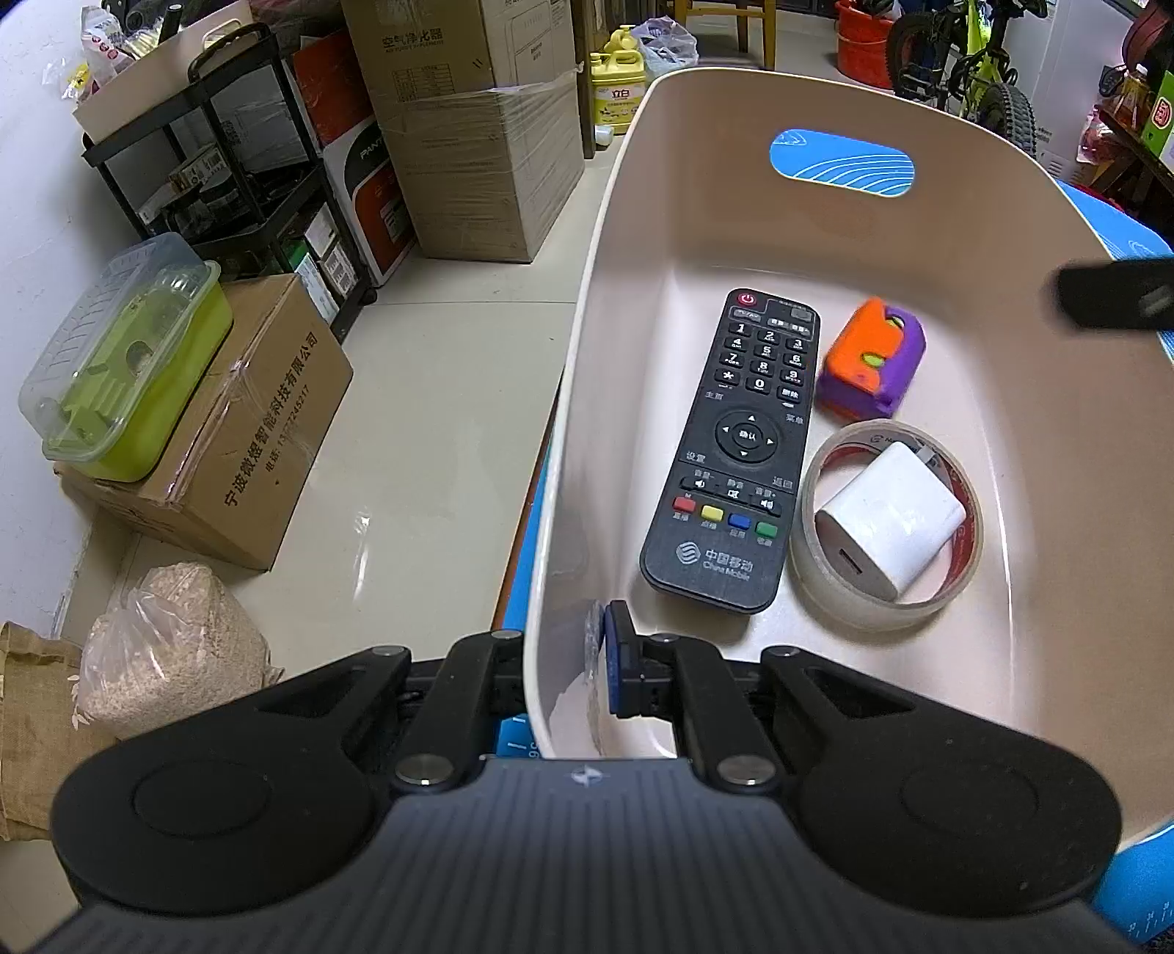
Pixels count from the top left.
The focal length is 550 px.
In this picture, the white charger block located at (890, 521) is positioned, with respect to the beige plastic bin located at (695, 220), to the right.
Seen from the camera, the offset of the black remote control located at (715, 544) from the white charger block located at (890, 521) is 2.7 in left, 0.3 in down and 0.2 in forward.
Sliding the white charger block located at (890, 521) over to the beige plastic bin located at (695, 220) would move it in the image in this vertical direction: up.
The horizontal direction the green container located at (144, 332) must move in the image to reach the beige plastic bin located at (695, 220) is right.
